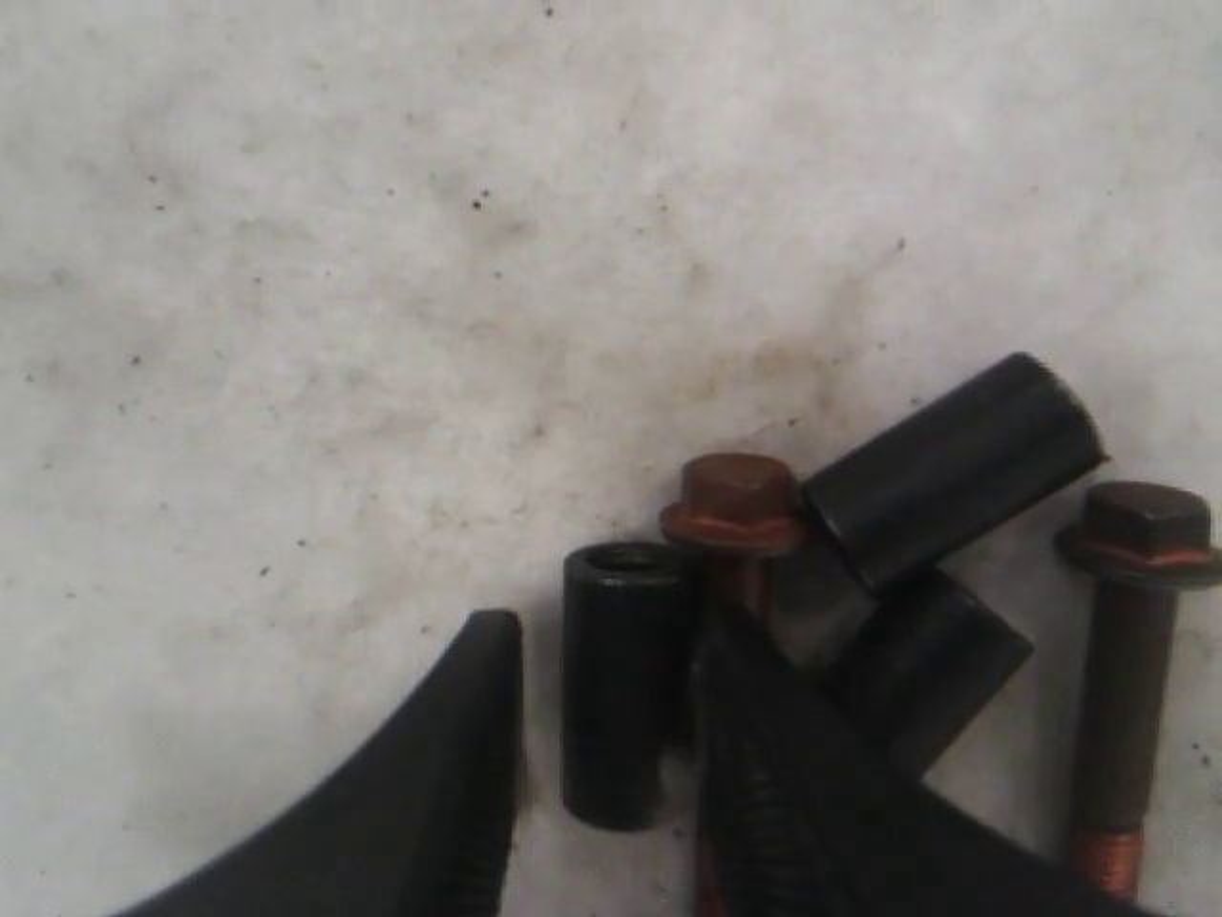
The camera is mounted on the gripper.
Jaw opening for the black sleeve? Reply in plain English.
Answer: 0.016 metres, roughly.
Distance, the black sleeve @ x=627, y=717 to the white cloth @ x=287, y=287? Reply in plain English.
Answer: Estimated: 0.072 metres.
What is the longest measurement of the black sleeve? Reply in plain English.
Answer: Around 0.036 metres, longest side.
